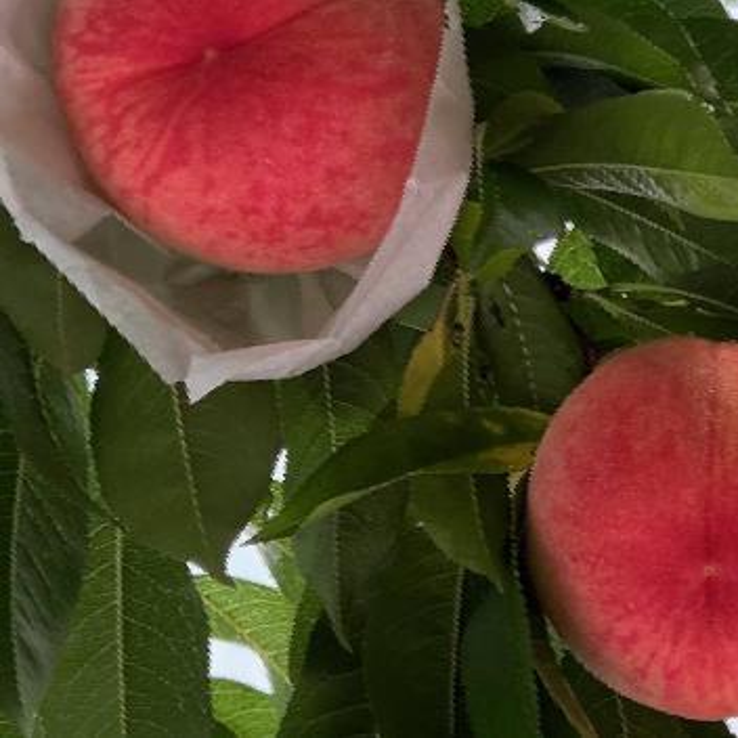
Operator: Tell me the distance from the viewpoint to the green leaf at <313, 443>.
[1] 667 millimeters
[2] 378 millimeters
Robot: 1
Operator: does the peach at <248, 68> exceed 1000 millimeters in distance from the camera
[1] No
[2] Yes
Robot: 1
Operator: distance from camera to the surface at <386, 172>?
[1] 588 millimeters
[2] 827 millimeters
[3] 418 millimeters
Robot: 1
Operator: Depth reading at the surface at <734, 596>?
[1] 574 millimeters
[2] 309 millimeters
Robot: 1
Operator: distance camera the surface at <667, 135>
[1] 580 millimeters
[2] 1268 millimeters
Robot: 1
